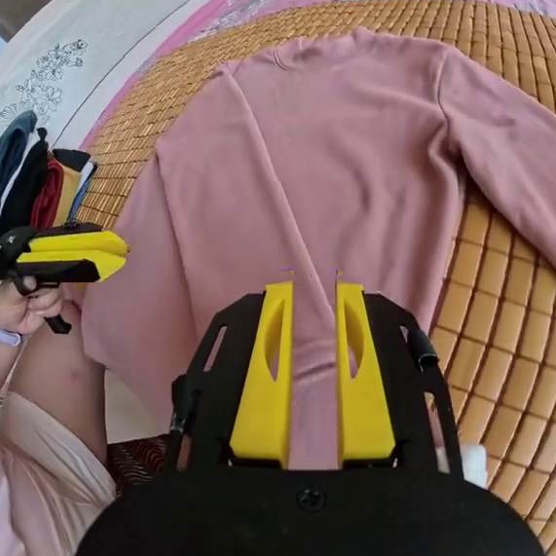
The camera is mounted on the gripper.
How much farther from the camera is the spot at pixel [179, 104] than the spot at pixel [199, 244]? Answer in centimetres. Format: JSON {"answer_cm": 21.4}
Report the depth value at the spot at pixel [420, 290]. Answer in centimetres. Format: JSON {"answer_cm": 20.8}
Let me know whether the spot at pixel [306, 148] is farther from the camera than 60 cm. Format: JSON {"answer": false}
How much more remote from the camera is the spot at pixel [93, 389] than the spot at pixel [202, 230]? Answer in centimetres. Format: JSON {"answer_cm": 9.4}
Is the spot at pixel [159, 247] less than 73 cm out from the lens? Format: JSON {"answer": true}
